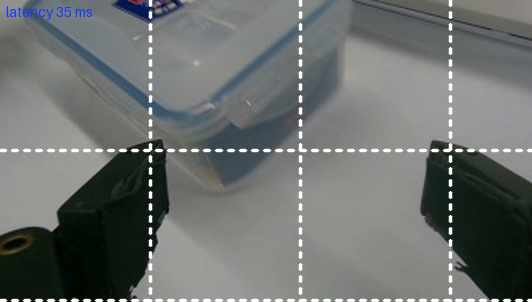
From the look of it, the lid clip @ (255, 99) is 15.0 centimeters from the camera.
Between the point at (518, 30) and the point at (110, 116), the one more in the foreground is the point at (518, 30).
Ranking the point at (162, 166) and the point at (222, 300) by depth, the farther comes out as the point at (222, 300).
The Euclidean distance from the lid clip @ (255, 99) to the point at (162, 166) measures 7.1 centimeters.
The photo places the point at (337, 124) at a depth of 20.6 centimeters.
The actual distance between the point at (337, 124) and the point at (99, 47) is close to 13.9 centimeters.
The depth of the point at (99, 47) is 17.6 centimeters.
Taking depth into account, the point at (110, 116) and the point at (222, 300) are 15.8 centimeters apart.
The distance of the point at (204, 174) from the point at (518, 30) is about 21.1 centimeters.
